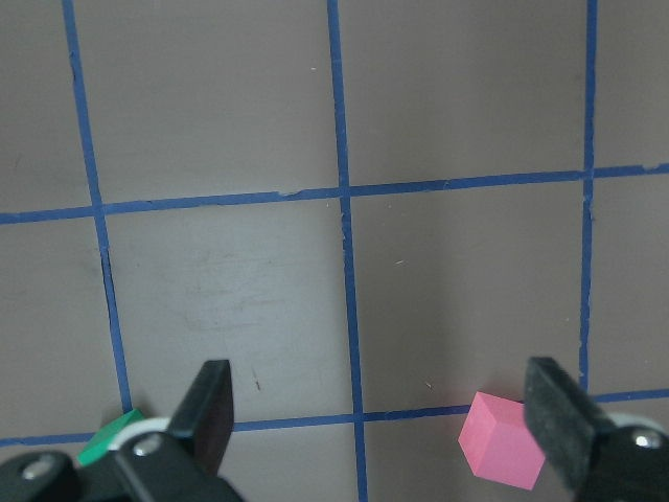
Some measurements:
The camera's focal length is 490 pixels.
Give the vertical distance between the gripper's pointing direction and the pink cube in the hand-mounted camera view. Down by 20.8 centimetres.
Relative to my fingertips, how far to the side is the pink cube? Right by 13.2 centimetres.
Quick check: fingertips to the pink cube, along the approach axis, how far? 26.2 centimetres.
